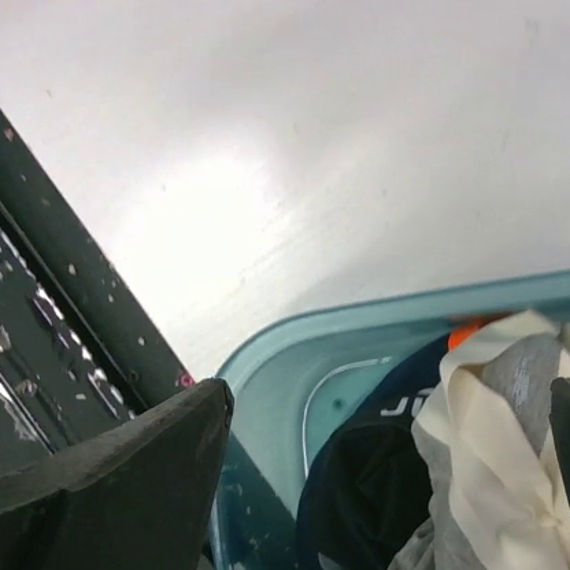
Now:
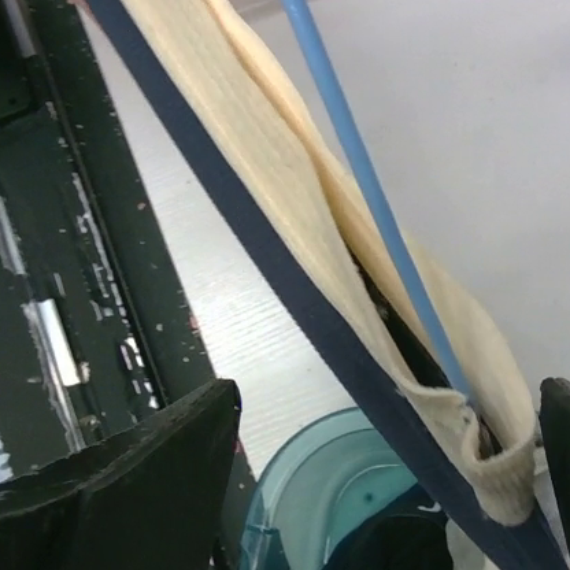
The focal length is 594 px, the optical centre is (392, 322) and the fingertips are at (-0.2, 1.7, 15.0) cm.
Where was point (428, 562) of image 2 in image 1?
[397, 471]
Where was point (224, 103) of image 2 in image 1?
out of view
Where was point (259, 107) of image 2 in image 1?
out of view
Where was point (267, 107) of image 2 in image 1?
out of view
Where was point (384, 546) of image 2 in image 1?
[348, 464]
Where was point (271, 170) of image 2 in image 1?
out of view
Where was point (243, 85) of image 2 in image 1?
out of view
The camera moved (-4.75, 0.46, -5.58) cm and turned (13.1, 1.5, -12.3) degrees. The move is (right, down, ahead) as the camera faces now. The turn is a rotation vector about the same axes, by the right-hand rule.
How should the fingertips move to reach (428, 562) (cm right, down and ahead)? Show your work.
In image 1: (397, 471)
Lens distortion: small
Without the rotation = (397, 471) rotated by (-13.1, -1.5, 12.3) degrees = (331, 622)
Shift in x = 331 − 428 = -97 px
Pixels from centre = 331 − 392 = -61 px
Depth = (focal length × move right − pixels from centre × move ahead) / shift = (594 × (-4.75) − (-61) × (-5.58)) / (-97) = (-2821.5 − 340.38) / (-97) = -3161.88 / (-97) = 32.6 cm
Right of the camera = (x − centre x) × depth / focal length = (428 − 392) × 32.6 / 594 = 2.0 cm
Down from the camera = (y − centre y) × depth / focal length = (562 − 322) × 32.6 / 594 = 13.2 cm
From the fingertips = (right, down, depth) − fingertips = (2.0, 13.2, 32.6) − (-0.2, 1.7, 15.0) = (2.2, 11.5, 17.6) cm
Between the fingers? no
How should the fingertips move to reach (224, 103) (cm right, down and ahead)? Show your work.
In image 1: out of view, so can't triangulate
Depth ≈ 14.3 cm
Right of the camera = (x − centre x) × depth / focal length = (224 − 392) × 14.3 / 594 = -4.0 cm
Down from the camera = (y − centre y) × depth / focal length = (103 − 322) × 14.3 / 594 = -5.3 cm
From the fingertips = (right, down, depth) − fingertips = (-4.0, -5.3, 14.3) − (-0.2, 1.7, 15.0) = (-3.8, -7.0, -0.7) cm
Between the fingers? no
